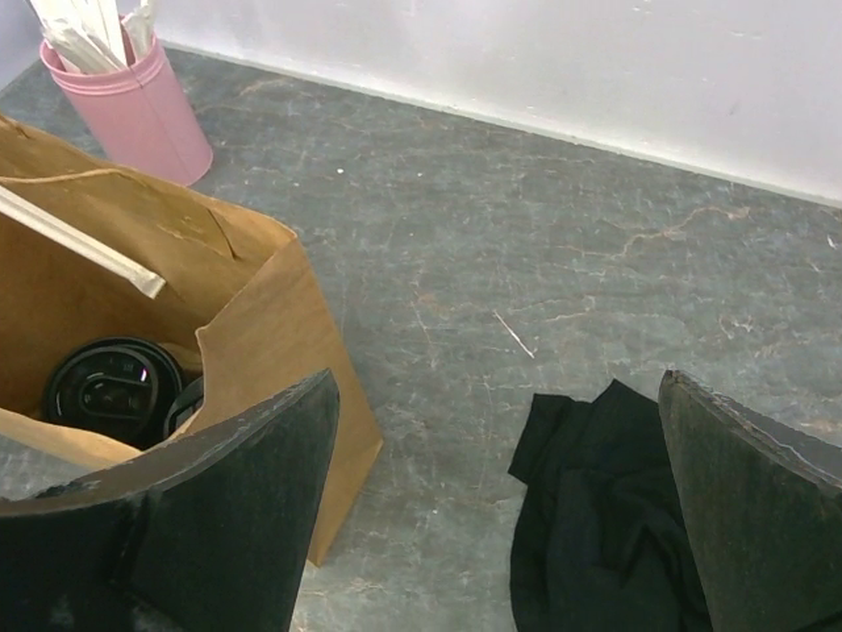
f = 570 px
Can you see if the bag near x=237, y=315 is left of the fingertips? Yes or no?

yes

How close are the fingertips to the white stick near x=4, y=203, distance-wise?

approximately 31.6 cm

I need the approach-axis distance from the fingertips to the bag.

approximately 7.4 cm

